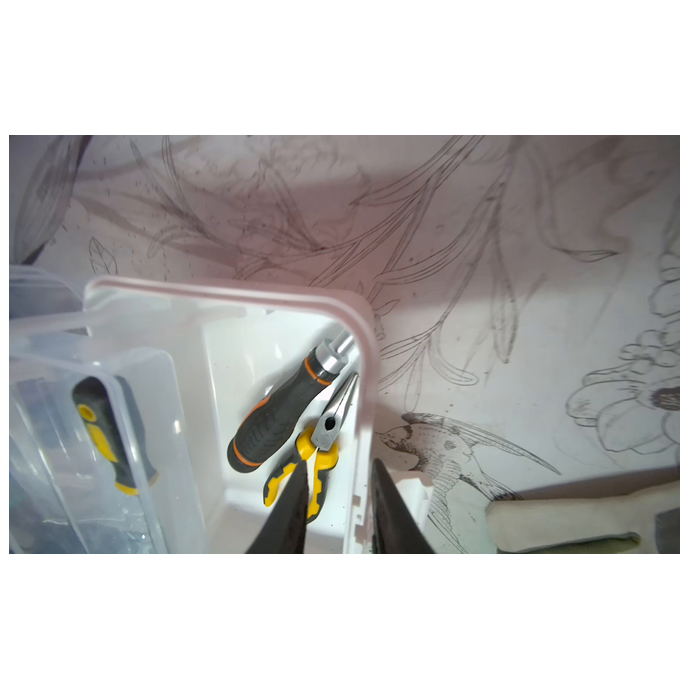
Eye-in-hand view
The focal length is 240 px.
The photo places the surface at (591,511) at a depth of sixteen centimetres.
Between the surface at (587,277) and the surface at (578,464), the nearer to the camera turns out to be the surface at (587,277).
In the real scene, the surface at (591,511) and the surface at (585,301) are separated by thirteen centimetres, point to point.
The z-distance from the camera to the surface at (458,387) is sixteen centimetres.
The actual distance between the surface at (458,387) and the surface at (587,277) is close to nine centimetres.
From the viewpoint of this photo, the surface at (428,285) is fifteen centimetres away.
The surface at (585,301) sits thirteen centimetres from the camera.
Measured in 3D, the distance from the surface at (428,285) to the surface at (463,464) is thirteen centimetres.
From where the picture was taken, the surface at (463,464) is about eighteen centimetres away.
